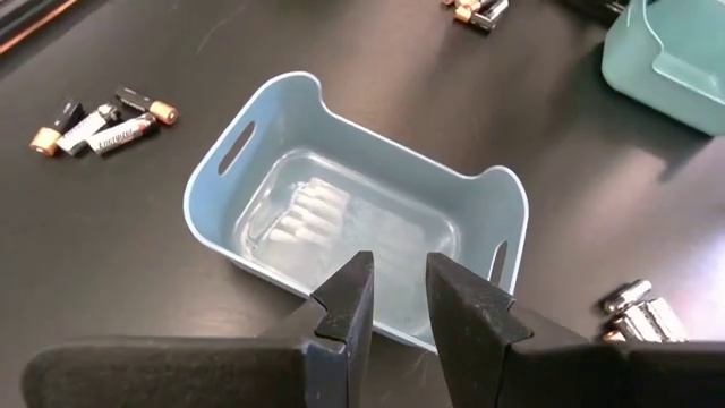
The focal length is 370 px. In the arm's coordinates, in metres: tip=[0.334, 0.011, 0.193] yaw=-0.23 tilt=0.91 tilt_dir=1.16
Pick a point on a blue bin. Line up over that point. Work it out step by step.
Blue bin: at (323, 193)
Going straight down, the gripper lands at: (325, 363)
Gap right in the picture ≈ -0.011 m
Gap up in the picture ≈ 0.132 m
Picture right, in the arm's axes = (cos(yaw), sin(yaw)) = (cos(-0.23), sin(-0.23)) = (0.974, -0.228)
Picture up, in the arm's axes = (-sin(yaw), cos(yaw)) = (0.228, 0.974)
Move = gap right · picture right + gap up · picture up = -0.011 · (0.974, -0.228) + 0.132 · (0.228, 0.974) = (0.019, 0.131) m
Goal = tip + move = (0.334, 0.011) + (0.019, 0.131) = (0.353, 0.142) m
Distance to move = √(0.019² + 0.131²) = 0.132 m
Lined up already (within 0.02 m)? 0.132 ≥ 0.02, so no
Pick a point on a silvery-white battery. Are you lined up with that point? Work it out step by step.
Silvery-white battery: at (74, 141)
Going straight down, the gripper lands at: (325, 363)
Gap right in the picture ≈ -0.204 m
Gap up in the picture ≈ 0.146 m
Picture right, in the arm's axes = (cos(yaw), sin(yaw)) = (cos(-0.23), sin(-0.23)) = (0.974, -0.228)
Picture up, in the arm's axes = (-sin(yaw), cos(yaw)) = (0.228, 0.974)
Move = gap right · picture right + gap up · picture up = -0.204 · (0.974, -0.228) + 0.146 · (0.228, 0.974) = (-0.165, 0.189) m
Goal = tip + move = (0.334, 0.011) + (-0.165, 0.189) = (0.169, 0.200) m
Distance to move = √((-0.165)² + 0.189²) = 0.251 m
Lined up (within 0.02 m)? 0.251 ≥ 0.02, so no
